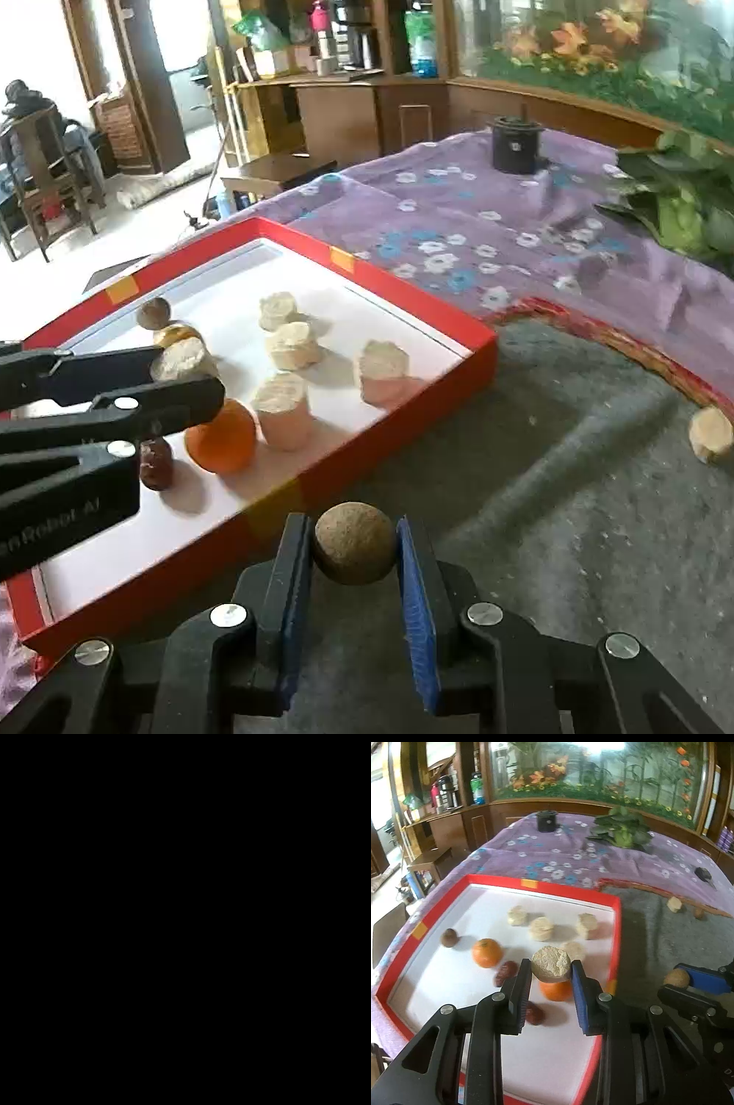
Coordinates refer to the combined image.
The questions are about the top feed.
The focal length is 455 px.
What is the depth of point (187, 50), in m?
2.966
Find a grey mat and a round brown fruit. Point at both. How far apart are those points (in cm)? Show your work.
Grey mat: pixel (636, 554), depth ~ 16.1 cm
Round brown fruit: pixel (353, 543), depth ~ 10.6 cm
Gap in the image plane ~ 12.8 cm
Depth gap = 16.1 - 10.6 = 5.5 cm
Straight-line distance = sqrt(gap in the image plane**2 + depth gap**2) = sqrt(12.8**2 + 5.5**2) = 13.9 cm
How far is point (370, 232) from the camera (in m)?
0.375
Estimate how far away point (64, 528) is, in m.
0.083
